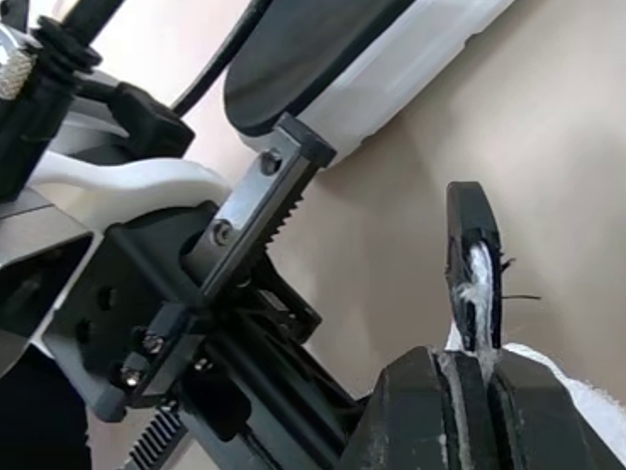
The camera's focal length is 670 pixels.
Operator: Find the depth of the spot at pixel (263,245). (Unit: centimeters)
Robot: The camera is 14.8cm from the spot at pixel (263,245).
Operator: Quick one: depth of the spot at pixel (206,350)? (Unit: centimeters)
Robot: That's 15.7cm.
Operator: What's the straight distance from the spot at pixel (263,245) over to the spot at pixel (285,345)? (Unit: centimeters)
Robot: About 2.6cm apart.
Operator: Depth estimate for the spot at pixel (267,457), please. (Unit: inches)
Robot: Roughly 5.8in from the viewpoint.
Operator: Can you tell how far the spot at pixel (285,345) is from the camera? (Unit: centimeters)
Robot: 15.7cm, roughly.
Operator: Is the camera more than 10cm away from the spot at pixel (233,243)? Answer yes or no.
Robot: yes
